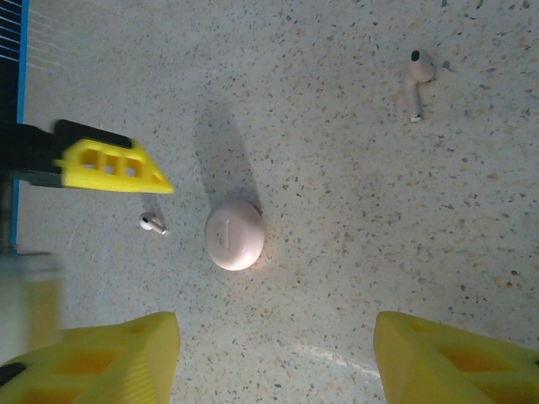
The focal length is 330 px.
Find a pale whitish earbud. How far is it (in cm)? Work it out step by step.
Pixel: (419, 69)
Opposite edges: (412, 121), (424, 51)
Size in the image = sqrt((424 - 412)**2 + (121 - 51)**2) = 71 px
Actual size ~ 3.2 cm
Distance from the camera = focal length * actual size / size in the image = 330 * 3.2 / 71 = 14.9 cm
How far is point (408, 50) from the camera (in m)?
0.170
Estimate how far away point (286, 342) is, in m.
0.212
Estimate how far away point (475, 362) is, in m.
0.070
